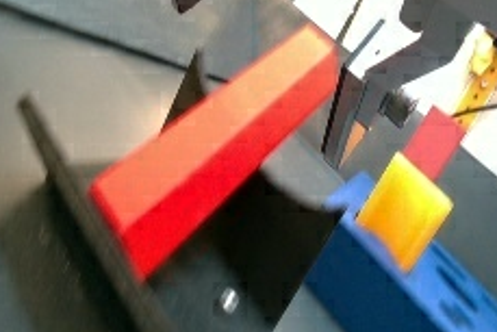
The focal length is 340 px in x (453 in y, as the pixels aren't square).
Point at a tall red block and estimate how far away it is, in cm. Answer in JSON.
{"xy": [157, 196], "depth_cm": 13.8}
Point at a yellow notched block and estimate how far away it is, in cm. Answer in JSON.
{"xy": [404, 209], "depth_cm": 26.6}
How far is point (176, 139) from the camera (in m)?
0.155
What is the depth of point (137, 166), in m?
0.144
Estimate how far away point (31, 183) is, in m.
0.170
